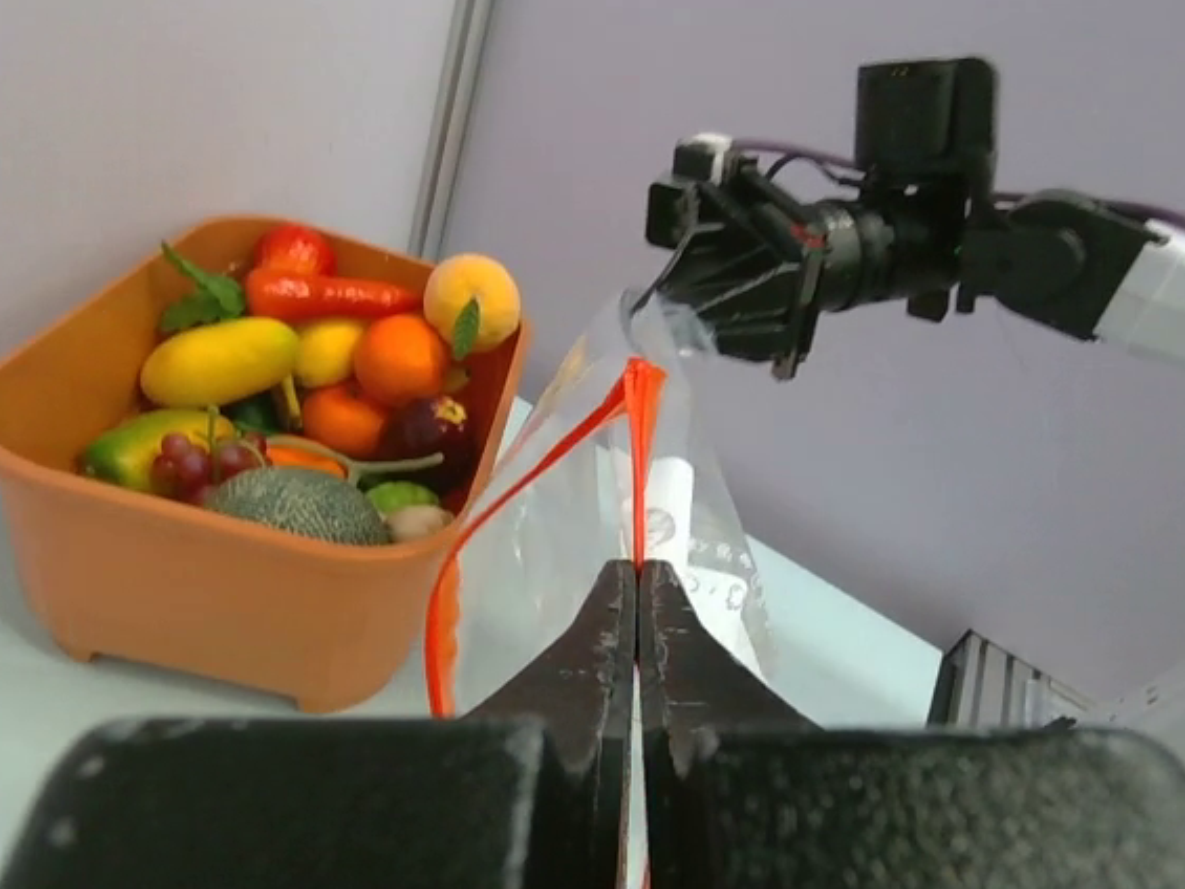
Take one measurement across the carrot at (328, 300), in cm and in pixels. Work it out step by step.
Actual size ≈ 13.2 cm
Edges: (247, 292), (420, 310)
Size in the image = √((420 − 247)² + (310 − 292)²) = 174 px
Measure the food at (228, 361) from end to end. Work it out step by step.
Actual size ≈ 11.1 cm
Edges: (141, 380), (295, 347)
Size in the image = √((295 − 141)² + (380 − 347)²) = 157 px
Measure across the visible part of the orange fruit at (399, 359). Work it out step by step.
Actual size ≈ 7.9 cm
Edges: (354, 375), (445, 344)
Size in the image = √((445 − 354)² + (375 − 344)²) = 96 px
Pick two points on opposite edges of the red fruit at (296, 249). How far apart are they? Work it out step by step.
Actual size ≈ 5.5 cm
Edges: (259, 249), (330, 249)
Size in the image = 330 − 259 = 71 px
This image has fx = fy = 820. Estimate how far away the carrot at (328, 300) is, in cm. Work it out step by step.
Depth = focal length × actual size / size in the image = 820 × 13.2 / 174 = 62.2 cm
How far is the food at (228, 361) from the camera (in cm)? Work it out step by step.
Depth = focal length × actual size / size in the image = 820 × 11.1 / 157 = 58.0 cm
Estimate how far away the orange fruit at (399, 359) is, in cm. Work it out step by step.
Depth = focal length × actual size / size in the image = 820 × 7.9 / 96 = 67.5 cm
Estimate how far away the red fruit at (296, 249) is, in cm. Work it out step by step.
Depth = focal length × actual size / size in the image = 820 × 5.5 / 71 = 63.5 cm
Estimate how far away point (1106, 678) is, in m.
0.817
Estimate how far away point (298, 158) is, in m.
0.723
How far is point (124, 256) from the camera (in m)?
0.617
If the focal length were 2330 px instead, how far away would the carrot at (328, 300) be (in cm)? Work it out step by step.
Depth = focal length × actual size / size in the image = 2330 × 13.2 / 174 = 176.8 cm
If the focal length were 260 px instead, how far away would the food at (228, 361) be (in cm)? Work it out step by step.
Depth = focal length × actual size / size in the image = 260 × 11.1 / 157 = 18.4 cm
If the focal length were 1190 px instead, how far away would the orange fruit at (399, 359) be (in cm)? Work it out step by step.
Depth = focal length × actual size / size in the image = 1190 × 7.9 / 96 = 97.9 cm
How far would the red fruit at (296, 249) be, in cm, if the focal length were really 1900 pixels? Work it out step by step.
Depth = focal length × actual size / size in the image = 1900 × 5.5 / 71 = 147.2 cm
